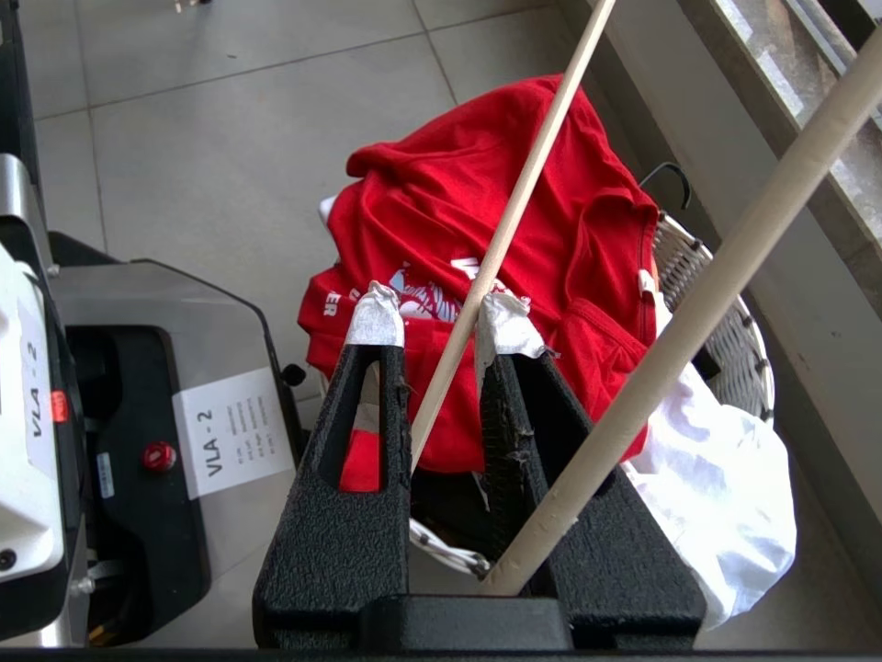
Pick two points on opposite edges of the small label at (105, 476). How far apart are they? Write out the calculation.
True size: about 4.3 cm
Opposite edges: (103, 452), (108, 498)
Size in pixels = sqrt((108 - 103)^2 + (498 - 452)^2) = 46 px
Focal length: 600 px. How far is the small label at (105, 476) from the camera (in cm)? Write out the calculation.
Depth = focal length * true size / size in pixels = 600 * 4.3 / 46 = 56.1 cm
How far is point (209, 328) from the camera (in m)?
0.600
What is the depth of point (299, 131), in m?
1.010
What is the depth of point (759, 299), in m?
0.788
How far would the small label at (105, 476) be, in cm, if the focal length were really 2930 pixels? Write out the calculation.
Depth = focal length * true size / size in pixels = 2930 * 4.3 / 46 = 273.9 cm
